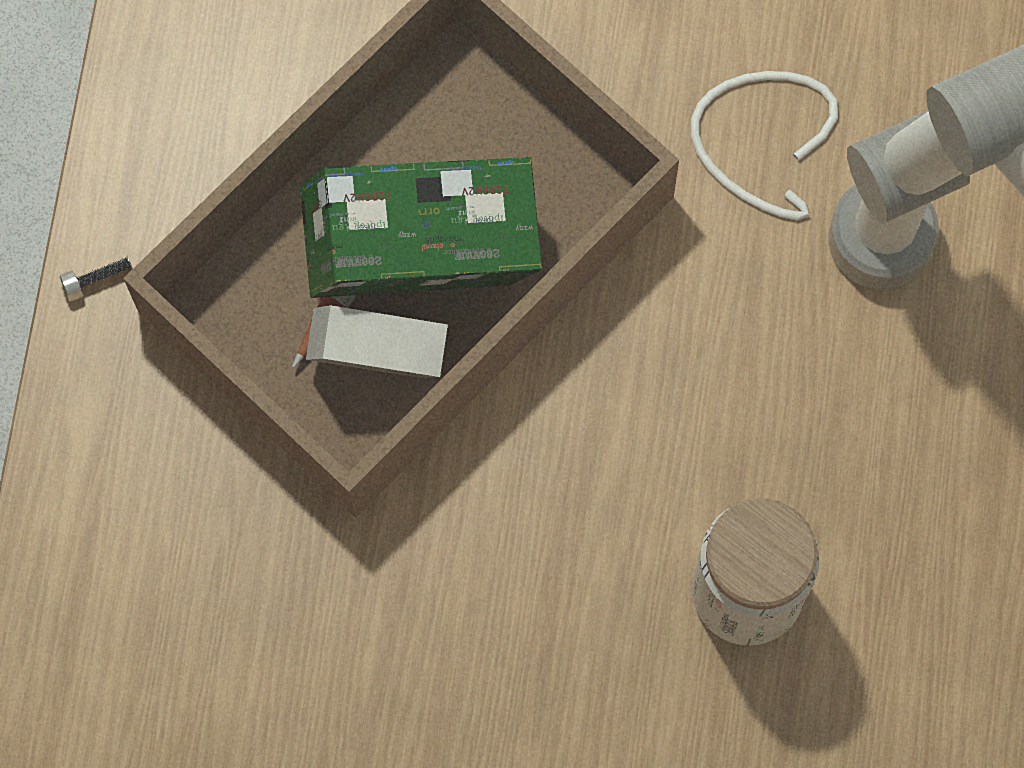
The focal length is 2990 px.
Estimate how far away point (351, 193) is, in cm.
185.7
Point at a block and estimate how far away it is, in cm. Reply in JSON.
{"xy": [376, 341], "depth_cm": 187.9}
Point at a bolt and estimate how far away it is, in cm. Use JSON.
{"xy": [92, 277], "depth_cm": 195.0}
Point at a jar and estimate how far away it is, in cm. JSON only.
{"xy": [755, 571], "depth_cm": 178.2}
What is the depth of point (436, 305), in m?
1.95
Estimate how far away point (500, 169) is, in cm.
188.6
